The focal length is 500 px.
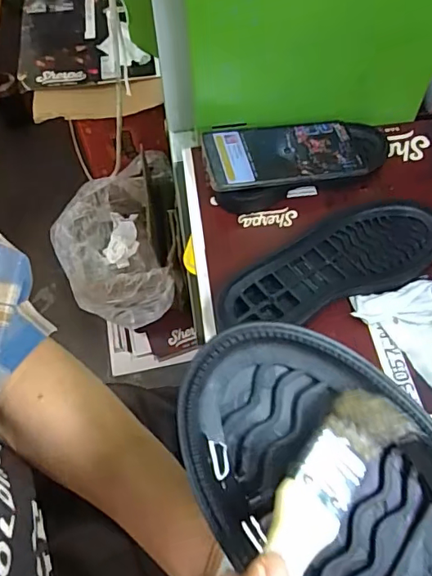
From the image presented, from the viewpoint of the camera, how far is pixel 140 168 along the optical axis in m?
1.286

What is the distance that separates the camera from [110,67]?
121.8 centimetres

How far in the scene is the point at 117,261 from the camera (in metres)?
1.188

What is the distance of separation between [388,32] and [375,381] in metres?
0.421

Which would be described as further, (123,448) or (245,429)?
(123,448)

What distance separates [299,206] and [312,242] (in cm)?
6.3

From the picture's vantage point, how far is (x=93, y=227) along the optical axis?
4.003 feet

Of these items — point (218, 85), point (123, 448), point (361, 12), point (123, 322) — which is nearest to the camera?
point (123, 448)

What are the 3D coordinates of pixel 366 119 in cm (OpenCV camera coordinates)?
(17.5, -19.5, 56.2)

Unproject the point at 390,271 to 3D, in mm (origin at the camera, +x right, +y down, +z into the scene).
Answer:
(170, -17, 486)

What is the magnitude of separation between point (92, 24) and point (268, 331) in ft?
4.415

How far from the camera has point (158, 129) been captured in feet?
4.340

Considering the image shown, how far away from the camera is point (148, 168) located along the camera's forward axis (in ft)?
4.241

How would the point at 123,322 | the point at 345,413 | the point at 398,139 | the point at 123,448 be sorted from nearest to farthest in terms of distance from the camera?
the point at 345,413, the point at 123,448, the point at 398,139, the point at 123,322

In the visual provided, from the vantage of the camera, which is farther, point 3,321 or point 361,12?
point 361,12

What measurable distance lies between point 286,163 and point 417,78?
6.95 inches

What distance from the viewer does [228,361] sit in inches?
7.98

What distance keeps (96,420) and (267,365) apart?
0.134 m

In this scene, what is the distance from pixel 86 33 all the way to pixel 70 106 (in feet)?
0.894

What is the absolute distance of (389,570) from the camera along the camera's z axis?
0.663ft

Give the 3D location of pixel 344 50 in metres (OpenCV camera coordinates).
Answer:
(0.133, -0.246, 0.495)

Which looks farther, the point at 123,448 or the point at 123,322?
the point at 123,322

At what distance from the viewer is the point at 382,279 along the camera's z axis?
48.2 centimetres
